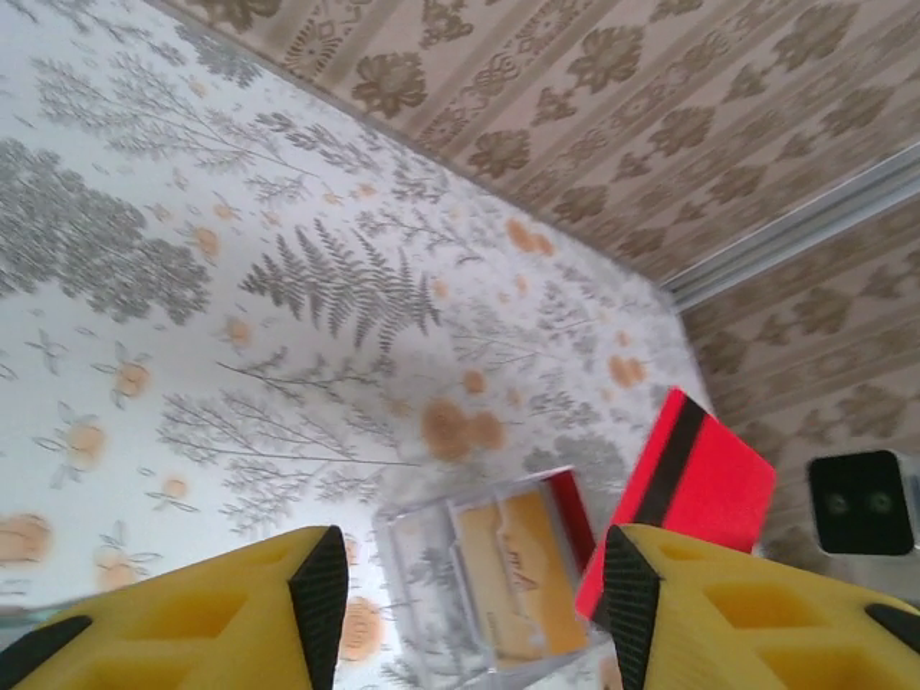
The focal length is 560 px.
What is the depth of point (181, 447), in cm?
26.5
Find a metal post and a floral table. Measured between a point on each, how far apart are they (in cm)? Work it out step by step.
Metal post: pixel (805, 230), depth ≈ 74.2 cm
Floral table: pixel (288, 216), depth ≈ 37.3 cm
Difference in the image plane ≈ 57.8 cm
Depth difference = 74.2 − 37.3 = 36.9 cm
Straight-line distance = √(difference in the image plane² + depth difference²) = √(57.8² + 36.9²) = 68.6 cm
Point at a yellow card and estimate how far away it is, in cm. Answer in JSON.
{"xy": [511, 575], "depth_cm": 31.6}
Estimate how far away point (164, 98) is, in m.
0.344
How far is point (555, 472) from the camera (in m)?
0.343
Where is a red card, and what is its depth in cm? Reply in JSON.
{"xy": [712, 489], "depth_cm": 18.9}
